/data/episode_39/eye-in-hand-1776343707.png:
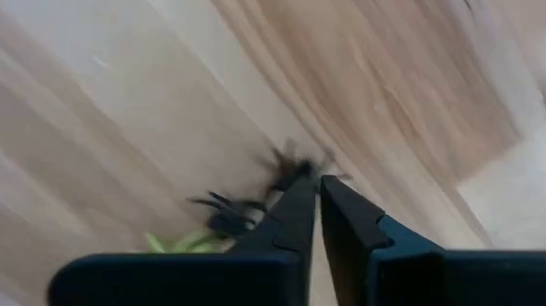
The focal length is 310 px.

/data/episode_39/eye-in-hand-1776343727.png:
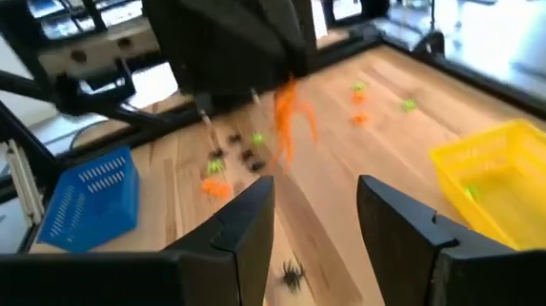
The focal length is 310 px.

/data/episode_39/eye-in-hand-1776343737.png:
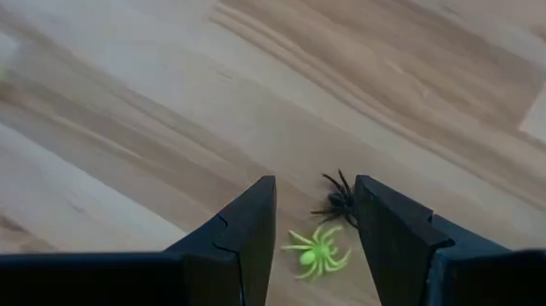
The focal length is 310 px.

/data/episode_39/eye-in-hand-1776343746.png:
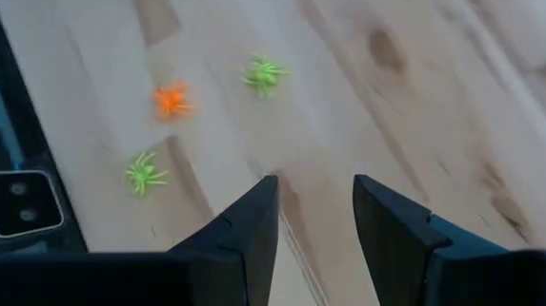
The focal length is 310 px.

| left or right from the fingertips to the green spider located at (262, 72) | left |
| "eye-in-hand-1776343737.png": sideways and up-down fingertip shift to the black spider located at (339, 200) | right 1 centimetre, down 3 centimetres |
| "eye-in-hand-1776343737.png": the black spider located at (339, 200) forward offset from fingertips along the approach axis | 4 centimetres |
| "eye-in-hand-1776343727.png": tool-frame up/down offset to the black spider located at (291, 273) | down 20 centimetres |
